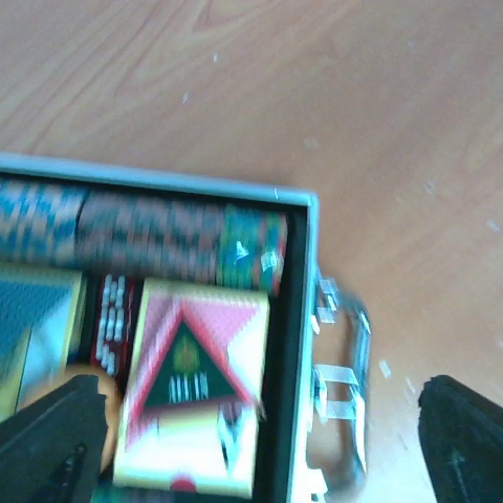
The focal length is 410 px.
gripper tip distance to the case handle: 154 mm
